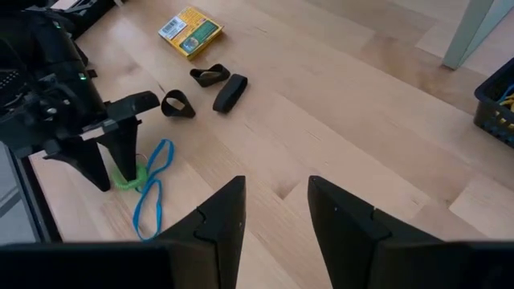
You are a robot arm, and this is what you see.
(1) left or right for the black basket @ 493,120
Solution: Right
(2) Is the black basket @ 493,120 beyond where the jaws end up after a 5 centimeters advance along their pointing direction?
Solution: Yep
